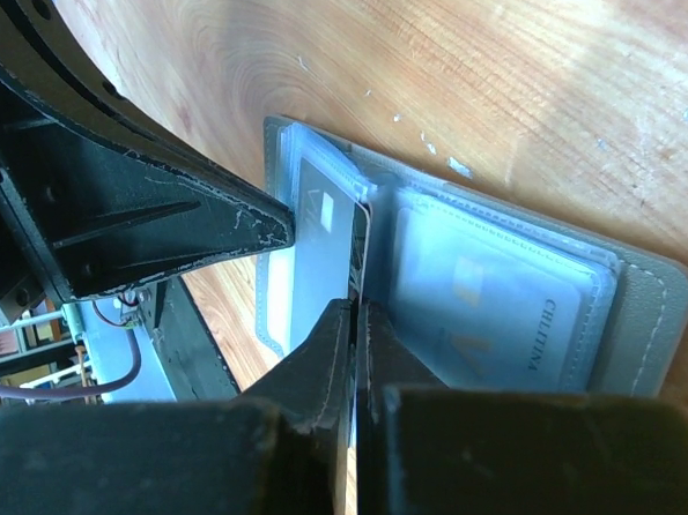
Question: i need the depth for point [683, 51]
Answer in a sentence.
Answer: In camera coordinates, point [683, 51] has a depth of 8.3 cm.

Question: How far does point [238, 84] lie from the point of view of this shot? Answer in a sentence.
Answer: The depth at point [238, 84] is 21.7 cm.

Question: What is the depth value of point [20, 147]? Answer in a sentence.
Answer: From the lens, point [20, 147] is about 15.0 cm away.

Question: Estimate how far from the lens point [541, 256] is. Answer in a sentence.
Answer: The estimated depth of point [541, 256] from the camera is 10.4 cm.

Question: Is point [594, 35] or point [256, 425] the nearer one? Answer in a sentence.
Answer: Comparing how far point [594, 35] and point [256, 425] are from the camera, the nearer is point [256, 425].

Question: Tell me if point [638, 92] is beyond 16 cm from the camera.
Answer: No.

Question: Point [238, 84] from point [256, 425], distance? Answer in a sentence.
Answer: The estimated distance from point [256, 425] to point [238, 84] is 20.7 cm.

